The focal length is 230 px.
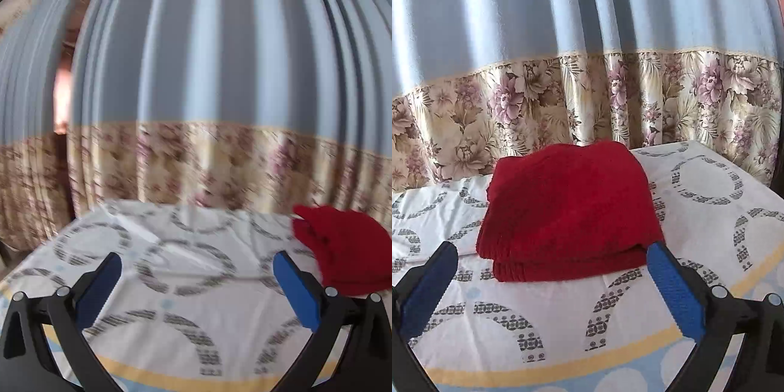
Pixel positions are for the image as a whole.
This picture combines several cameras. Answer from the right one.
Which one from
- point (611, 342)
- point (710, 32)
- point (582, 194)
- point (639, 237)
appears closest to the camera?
point (611, 342)

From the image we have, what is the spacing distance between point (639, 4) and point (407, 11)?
0.645m

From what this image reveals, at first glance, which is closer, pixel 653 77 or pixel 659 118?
pixel 653 77

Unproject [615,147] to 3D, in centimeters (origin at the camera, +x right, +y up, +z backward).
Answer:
(4.5, 7.8, -36.5)

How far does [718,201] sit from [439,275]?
0.399 m

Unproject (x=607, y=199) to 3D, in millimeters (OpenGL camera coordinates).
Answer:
(22, -4, -256)

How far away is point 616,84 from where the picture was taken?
568 millimetres

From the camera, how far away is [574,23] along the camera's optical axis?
18.15 inches

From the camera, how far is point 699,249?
27.5cm

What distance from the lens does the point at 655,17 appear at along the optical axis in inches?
19.32

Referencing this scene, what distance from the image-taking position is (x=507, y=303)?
22.8cm

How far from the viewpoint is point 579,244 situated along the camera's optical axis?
235 mm

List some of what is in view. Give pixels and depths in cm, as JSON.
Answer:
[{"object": "table", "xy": [719, 224], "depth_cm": 30.8}, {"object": "red garment", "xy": [569, 213], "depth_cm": 25.0}]

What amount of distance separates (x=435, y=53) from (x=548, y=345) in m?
0.687

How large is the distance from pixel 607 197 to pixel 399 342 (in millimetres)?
235

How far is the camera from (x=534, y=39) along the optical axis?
530mm

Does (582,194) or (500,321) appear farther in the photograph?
(582,194)

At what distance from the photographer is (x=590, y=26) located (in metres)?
0.495
